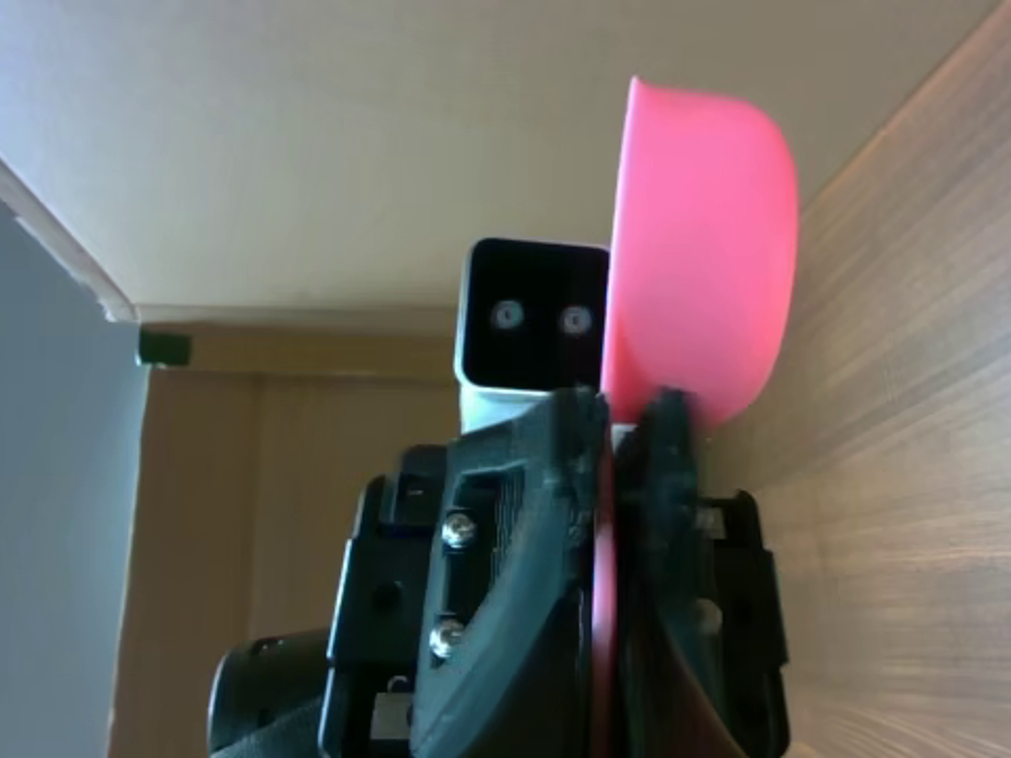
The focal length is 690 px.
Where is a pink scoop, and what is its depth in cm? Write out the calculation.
Pixel: (708, 207)
Endpoints: (689, 391), (719, 97)
Size in pixels = √((719 − 689)² + (391 − 97)²) = 296 px
Actual size ≈ 5.2 cm
Depth = focal length × actual size ÷ size in pixels = 690 × 5.2 ÷ 296 = 12.1 cm
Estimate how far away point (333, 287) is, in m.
0.819
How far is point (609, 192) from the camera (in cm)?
66.3
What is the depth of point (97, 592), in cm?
79.7
